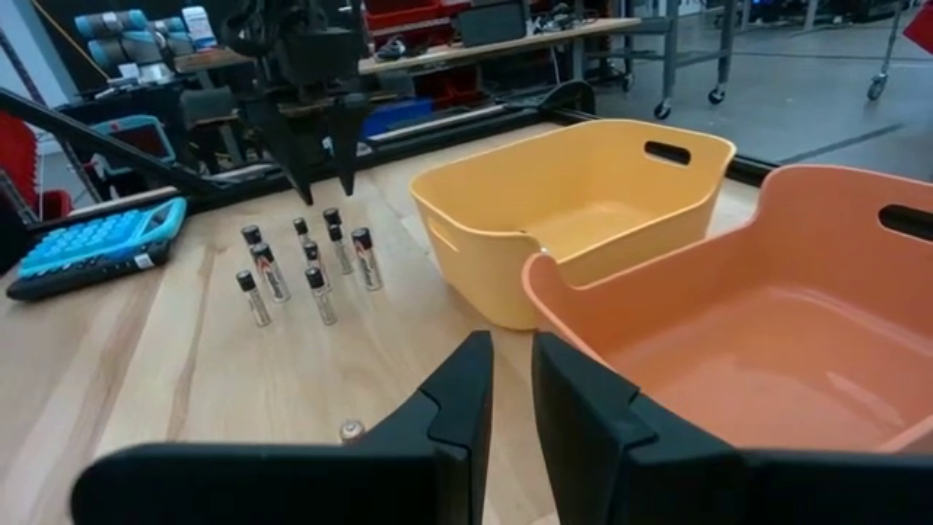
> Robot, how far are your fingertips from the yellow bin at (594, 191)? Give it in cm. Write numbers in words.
thirty-four centimetres
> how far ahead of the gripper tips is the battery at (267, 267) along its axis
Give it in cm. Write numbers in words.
twenty-four centimetres
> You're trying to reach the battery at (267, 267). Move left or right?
left
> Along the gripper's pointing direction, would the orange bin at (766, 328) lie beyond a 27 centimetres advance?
no
